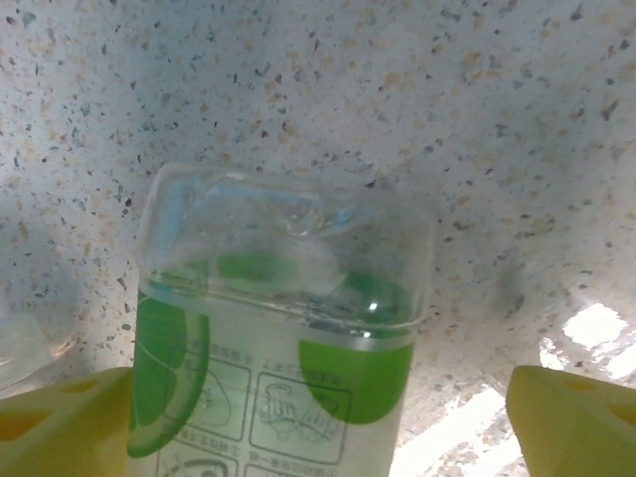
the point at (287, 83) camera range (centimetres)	11.4
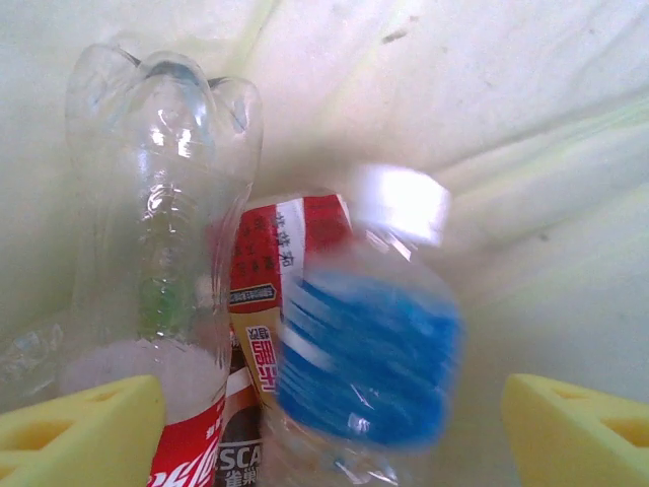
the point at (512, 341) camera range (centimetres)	15.5
